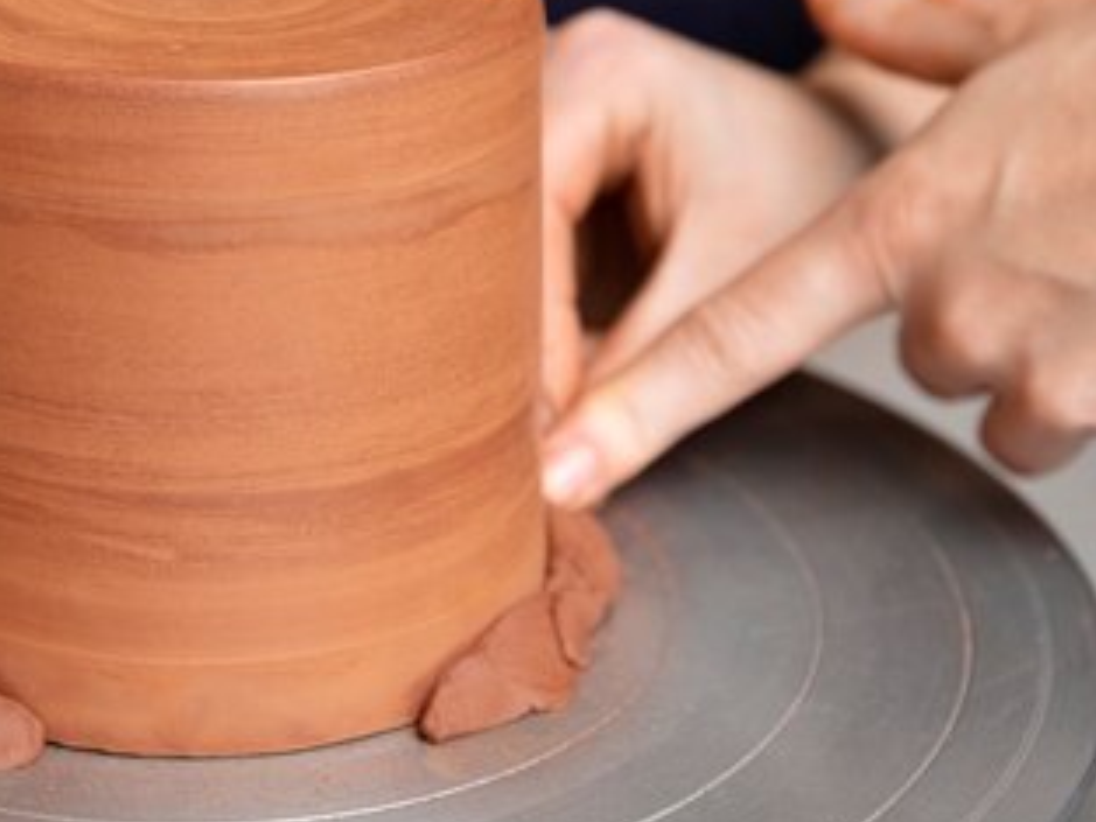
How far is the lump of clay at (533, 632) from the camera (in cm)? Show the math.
Opposite edges: (594, 514), (434, 743)
Actual span ≈ 7.4 cm
Apparent span = sqrt((594 - 434)^2 + (743 - 514)^2) = 279 px
Focal length ≈ 3040 px
Distance = focal length * actual span / apparent span = 3040 * 7.4 / 279 = 80.6 cm
